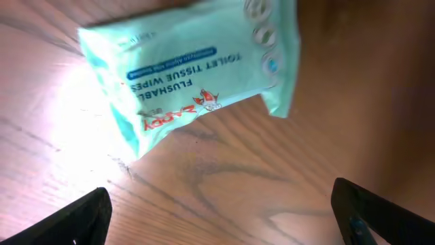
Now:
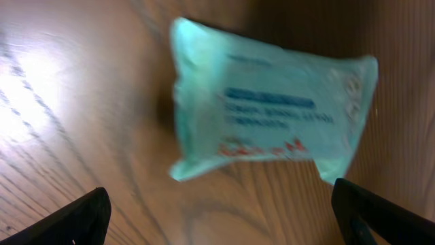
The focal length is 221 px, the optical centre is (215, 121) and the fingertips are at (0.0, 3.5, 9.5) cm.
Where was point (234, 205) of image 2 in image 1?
[230, 162]
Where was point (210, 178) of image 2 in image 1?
[192, 147]
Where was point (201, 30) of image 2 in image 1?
[94, 31]
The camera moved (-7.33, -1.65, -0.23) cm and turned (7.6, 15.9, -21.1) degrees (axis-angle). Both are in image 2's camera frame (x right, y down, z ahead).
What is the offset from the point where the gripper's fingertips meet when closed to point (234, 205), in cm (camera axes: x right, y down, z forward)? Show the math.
In image 1: (230, 162)
Lens distortion: small
Without the rotation = (230, 162) rotated by (-7.6, -15.9, 21.1) degrees = (146, 186)
Parallax in x = 146 - 234 = -88 px
Pixels from centre = 146 - 215 = -69 px
Depth = (focal length * move right - pixels from centre * move ahead) / parallax = (221 * (-7.33) - (-69) * (-0.23)) / (-88) = (-1619.93 - 15.87) / (-88) = -1635.8 / (-88) = 18.6 cm
Right of the camera = (x - centre x) * depth / focal length = (234 - 215) * 18.6 / 221 = 1.6 cm
Down from the camera = (y - centre y) * depth / focal length = (205 - 121) * 18.6 / 221 = 7.1 cm
Offset = (right, down, depth) - fingertips = (1.6, 7.1, 18.6) - (0.0, 3.5, 9.5) = (1.6, 3.6, 9.1) cm
Between the fingers? no
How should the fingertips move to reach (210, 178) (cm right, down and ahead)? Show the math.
In image 1: (192, 147)
Lens distortion: small
Without the rotation = (192, 147) rotated by (-7.6, -15.9, 21.1) degrees = (112, 157)
Parallax in x = 112 - 210 = -98 px
Pixels from centre = 112 - 215 = -103 px
Depth = (focal length * move right - pixels from centre * move ahead) / parallax = (221 * (-7.33) - (-103) * (-0.23)) / (-98) = (-1619.93 - 23.69) / (-98) = -1643.62 / (-98) = 16.8 cm
Right of the camera = (x - centre x) * depth / focal length = (210 - 215) * 16.8 / 221 = -0.4 cm
Down from the camera = (y - centre y) * depth / focal length = (178 - 121) * 16.8 / 221 = 4.3 cm
Offset = (right, down, depth) - fingertips = (-0.4, 4.3, 16.8) - (0.0, 3.5, 9.5) = (-0.4, 0.8, 7.3) cm
Between the fingers? no
